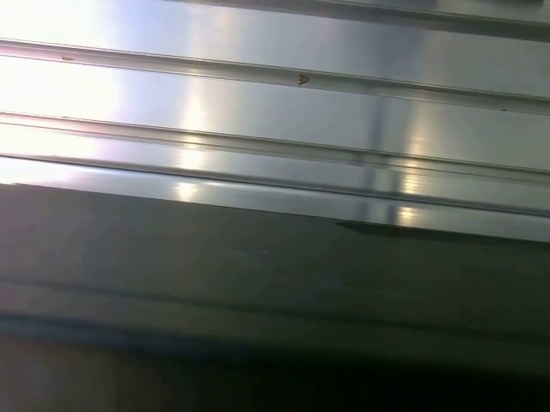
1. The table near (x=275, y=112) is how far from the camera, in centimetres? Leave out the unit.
19.3
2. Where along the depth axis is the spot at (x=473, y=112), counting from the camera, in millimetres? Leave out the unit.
192
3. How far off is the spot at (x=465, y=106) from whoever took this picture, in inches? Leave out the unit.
7.6
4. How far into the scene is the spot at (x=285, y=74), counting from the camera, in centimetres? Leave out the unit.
19.0
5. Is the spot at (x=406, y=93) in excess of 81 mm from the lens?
Yes
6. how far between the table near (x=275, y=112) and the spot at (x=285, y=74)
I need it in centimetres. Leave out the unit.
2.1
